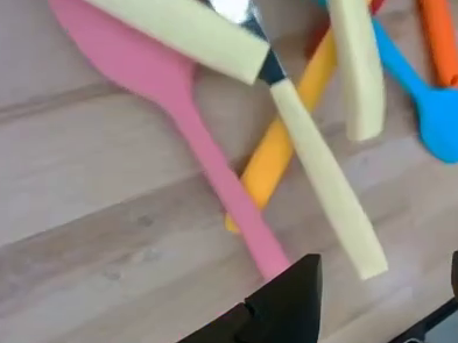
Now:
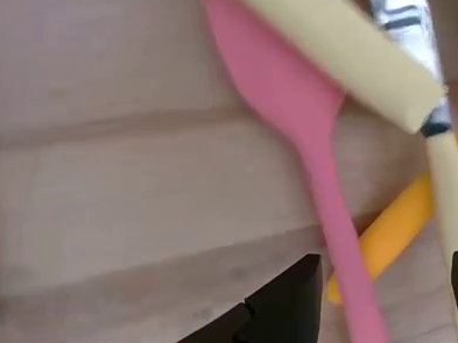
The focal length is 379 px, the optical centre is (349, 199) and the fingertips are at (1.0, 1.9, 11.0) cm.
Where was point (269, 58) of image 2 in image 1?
[121, 39]
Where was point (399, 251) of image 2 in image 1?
[275, 184]
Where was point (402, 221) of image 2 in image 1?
[271, 159]
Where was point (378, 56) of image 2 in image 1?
[202, 24]
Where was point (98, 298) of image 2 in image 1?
[23, 259]
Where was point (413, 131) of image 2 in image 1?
[251, 83]
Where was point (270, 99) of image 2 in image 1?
[132, 72]
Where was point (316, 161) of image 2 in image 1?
[186, 118]
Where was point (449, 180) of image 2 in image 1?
[296, 119]
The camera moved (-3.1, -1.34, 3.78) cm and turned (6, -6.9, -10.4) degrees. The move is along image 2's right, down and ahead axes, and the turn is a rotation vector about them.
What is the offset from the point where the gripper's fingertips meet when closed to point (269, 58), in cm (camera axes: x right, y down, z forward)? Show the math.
Same point in image 1: (121, 39)
Lens distortion: small
Corrected for the turn = (121, 39) rotated by (-6, 6.9, 10.4) degrees = (212, 61)
Parallax in x = 212 - 269 = -57 px
Pixels from centre = 212 - 349 = -137 px
Depth = (focal length * move right - pixels from centre * move ahead) / parallax = (379 * (-3.1) - (-137) * 3.78) / (-57) = (-1174.9 - (-517.86)) / (-57) = -657.04 / (-57) = 11.5 cm
Right of the camera = (x - centre x) * depth / focal length = (269 - 349) * 11.5 / 379 = -2.4 cm
Down from the camera = (y - centre y) * depth / focal length = (58 - 199) * 11.5 / 379 = -4.3 cm
Offset = (right, down, depth) - fingertips = (-2.4, -4.3, 11.5) - (1.0, 1.9, 11.0) = (-3.4, -6.2, 0.5) cm
Is that point where the fingertips would close? no
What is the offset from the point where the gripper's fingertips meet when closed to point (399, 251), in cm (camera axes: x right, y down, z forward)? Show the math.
Same point in image 1: (275, 184)
Lens distortion: small
Corrected for the turn = (275, 184) rotated by (-6, 6.9, 10.4) degrees = (322, 215)
Parallax in x = 322 - 399 = -77 px
Pixels from centre = 322 - 349 = -27 px
Depth = (focal length * move right - pixels from centre * move ahead) / parallax = (379 * (-3.1) - (-27) * 3.78) / (-77) = (-1174.9 - (-102.06)) / (-77) = -1072.84 / (-77) = 13.9 cm
Right of the camera = (x - centre x) * depth / focal length = (399 - 349) * 13.9 / 379 = 1.8 cm
Down from the camera = (y - centre y) * depth / focal length = (251 - 199) * 13.9 / 379 = 1.9 cm
Offset = (right, down, depth) - fingertips = (1.8, 1.9, 13.9) - (1.0, 1.9, 11.0) = (0.8, 0.0, 2.9) cm
Is that point where the fingertips would close? no
